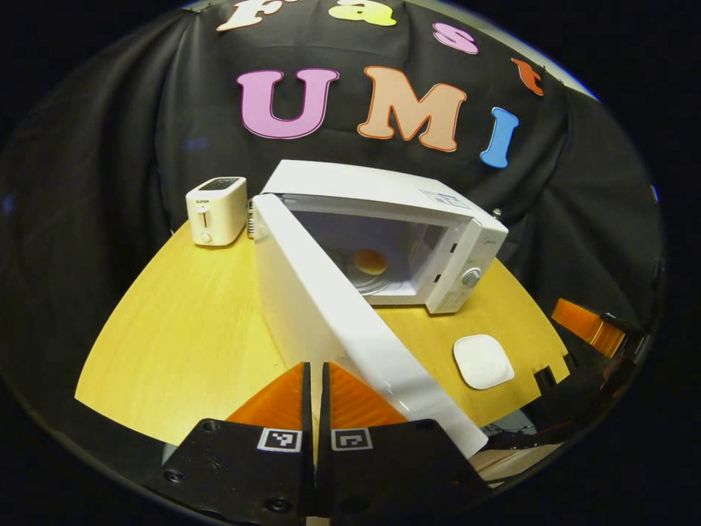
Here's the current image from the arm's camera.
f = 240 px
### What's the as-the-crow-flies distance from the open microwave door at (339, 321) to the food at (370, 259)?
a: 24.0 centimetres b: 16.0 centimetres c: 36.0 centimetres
c

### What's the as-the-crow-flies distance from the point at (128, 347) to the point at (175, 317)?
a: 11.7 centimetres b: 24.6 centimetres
a

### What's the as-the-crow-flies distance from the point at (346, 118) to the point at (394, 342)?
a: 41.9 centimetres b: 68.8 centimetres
b

